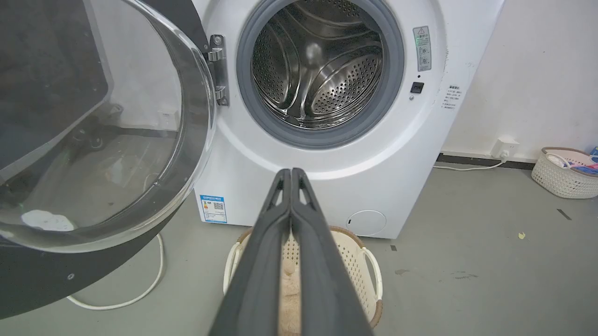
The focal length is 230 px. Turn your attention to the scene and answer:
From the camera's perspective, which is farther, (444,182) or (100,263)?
(444,182)

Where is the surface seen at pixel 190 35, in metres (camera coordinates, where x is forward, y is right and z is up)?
(0.358, -0.167, 0.202)

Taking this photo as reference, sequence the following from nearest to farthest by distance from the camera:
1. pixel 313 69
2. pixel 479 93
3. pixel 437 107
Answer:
pixel 437 107
pixel 313 69
pixel 479 93

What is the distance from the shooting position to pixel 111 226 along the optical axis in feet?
0.86

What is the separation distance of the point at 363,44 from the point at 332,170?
0.44 metres

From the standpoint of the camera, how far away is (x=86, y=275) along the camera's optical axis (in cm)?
30.8

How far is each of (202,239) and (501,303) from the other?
84.6 cm

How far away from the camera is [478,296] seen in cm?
58.8

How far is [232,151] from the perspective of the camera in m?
0.55

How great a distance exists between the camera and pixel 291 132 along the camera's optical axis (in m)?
0.56

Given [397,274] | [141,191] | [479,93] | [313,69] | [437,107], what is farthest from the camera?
[479,93]

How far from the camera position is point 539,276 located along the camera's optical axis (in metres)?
0.64

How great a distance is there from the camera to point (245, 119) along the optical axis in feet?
1.73

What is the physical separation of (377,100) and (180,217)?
681 millimetres

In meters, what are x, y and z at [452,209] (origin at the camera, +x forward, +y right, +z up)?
(0.865, 0.600, -0.184)

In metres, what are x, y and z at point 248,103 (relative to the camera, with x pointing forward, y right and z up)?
(0.506, -0.106, 0.130)

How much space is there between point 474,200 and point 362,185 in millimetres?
658

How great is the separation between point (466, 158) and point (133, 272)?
1420 mm

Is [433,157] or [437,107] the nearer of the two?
[437,107]

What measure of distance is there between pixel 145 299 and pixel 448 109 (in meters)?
0.81

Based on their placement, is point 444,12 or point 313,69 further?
point 313,69

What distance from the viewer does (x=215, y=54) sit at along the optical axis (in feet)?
1.41

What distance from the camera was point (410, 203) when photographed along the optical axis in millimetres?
609
